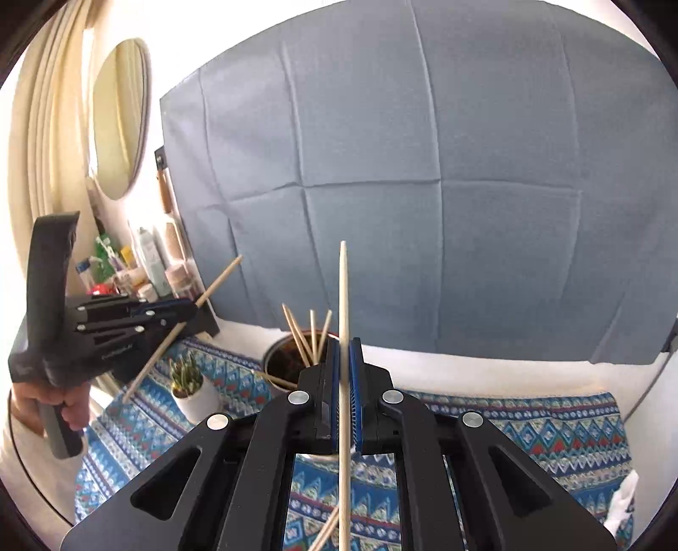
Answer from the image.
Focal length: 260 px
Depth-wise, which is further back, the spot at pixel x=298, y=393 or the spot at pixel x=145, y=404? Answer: The spot at pixel x=145, y=404.
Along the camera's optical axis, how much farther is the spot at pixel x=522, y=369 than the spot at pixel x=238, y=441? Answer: ~30.9 cm.
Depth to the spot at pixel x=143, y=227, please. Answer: ~64.4 cm.
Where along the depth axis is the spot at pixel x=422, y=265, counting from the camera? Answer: ~37.4 cm.
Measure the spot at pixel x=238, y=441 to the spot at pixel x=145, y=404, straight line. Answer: ~54.4 cm.
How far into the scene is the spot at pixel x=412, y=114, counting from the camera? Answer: ~28.0 cm.
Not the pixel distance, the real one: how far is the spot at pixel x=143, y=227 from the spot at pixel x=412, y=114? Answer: ~79.9 cm.
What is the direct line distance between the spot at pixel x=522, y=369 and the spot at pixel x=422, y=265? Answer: ~28.5 cm.
